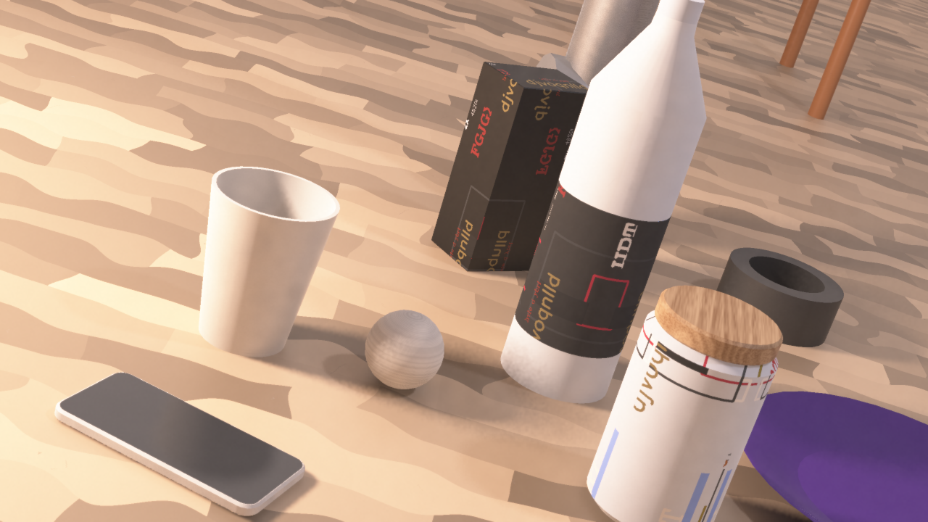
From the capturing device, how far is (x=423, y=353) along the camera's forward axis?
943mm

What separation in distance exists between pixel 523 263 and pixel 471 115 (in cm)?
14.6

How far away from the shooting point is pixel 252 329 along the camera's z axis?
0.94 m

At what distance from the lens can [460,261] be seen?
121.4 centimetres

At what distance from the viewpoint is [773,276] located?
4.391 feet

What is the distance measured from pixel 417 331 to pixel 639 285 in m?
0.18

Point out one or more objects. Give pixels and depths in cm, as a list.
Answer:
- box (507, 166): 117.4 cm
- jar (685, 408): 84.0 cm

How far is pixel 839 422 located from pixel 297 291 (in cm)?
46.4

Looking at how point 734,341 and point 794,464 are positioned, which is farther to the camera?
point 794,464

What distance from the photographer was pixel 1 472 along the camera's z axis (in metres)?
0.75

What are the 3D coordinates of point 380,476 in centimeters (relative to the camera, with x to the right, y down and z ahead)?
(-5.3, 13.7, 85.9)

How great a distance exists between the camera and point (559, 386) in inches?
40.22

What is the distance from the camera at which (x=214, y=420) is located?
85.0cm

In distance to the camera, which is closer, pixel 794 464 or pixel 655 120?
pixel 655 120

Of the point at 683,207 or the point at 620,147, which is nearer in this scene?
the point at 620,147

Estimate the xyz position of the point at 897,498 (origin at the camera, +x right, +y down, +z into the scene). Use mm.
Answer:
(329, 181, 1026)

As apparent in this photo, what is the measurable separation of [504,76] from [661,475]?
0.43 m

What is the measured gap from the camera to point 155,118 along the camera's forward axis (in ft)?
4.41
